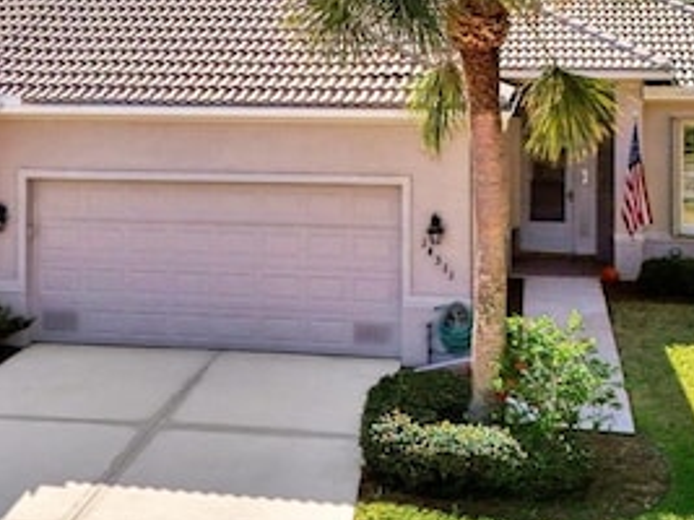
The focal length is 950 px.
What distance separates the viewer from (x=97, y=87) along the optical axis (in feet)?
40.9

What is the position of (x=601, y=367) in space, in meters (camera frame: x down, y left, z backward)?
(0.96, -2.32, -8.90)

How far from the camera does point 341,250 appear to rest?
12530 mm

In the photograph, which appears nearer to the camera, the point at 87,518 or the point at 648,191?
the point at 87,518

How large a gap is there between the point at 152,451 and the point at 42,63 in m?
6.44

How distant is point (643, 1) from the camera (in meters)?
8.40

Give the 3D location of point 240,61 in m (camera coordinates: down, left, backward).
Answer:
(-2.75, 1.48, -12.78)

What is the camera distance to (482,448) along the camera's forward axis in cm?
822

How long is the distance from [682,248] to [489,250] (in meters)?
10.8

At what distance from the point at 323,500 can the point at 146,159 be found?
19.8ft

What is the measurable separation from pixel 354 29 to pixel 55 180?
6.05 metres

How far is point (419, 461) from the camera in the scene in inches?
325

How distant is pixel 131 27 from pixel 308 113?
3.67 meters

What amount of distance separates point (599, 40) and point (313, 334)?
806 cm

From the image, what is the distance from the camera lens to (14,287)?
13.0 m

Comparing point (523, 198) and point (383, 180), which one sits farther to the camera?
point (523, 198)

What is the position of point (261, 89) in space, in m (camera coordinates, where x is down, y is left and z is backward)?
(-2.25, 1.13, -12.23)

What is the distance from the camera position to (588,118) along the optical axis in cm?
940

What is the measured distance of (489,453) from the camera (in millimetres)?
8180

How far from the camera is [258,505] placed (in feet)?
26.9

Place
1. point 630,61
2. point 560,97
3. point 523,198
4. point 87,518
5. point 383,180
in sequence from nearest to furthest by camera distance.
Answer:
point 87,518 < point 560,97 < point 383,180 < point 630,61 < point 523,198

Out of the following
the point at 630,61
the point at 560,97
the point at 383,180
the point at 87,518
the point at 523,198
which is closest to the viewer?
the point at 87,518

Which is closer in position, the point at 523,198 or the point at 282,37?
the point at 282,37
